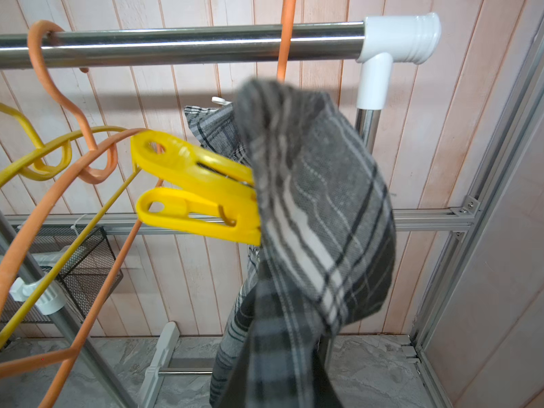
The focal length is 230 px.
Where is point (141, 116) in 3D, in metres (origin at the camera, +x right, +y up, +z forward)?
(-0.239, 0.150, 0.426)

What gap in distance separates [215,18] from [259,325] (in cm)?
41.7

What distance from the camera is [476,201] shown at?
41.8 centimetres

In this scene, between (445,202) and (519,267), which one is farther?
(445,202)

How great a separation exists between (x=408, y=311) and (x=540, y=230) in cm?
35.9

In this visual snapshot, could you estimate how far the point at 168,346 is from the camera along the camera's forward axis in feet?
2.062

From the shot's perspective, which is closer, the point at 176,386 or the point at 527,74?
the point at 527,74

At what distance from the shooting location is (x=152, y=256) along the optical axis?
1.859 feet

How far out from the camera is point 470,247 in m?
0.455

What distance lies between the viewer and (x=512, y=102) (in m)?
0.351

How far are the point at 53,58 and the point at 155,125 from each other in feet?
0.889

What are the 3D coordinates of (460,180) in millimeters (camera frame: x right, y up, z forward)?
(364, 42, 429)

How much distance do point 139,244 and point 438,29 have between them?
2.028ft

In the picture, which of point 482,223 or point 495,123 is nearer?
point 495,123

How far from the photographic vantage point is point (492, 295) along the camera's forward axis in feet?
1.343

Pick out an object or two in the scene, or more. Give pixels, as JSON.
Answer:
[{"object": "yellow clothespin", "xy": [199, 187]}, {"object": "shirt", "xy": [312, 211]}]

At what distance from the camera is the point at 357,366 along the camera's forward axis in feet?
1.873

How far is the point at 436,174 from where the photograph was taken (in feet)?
1.394
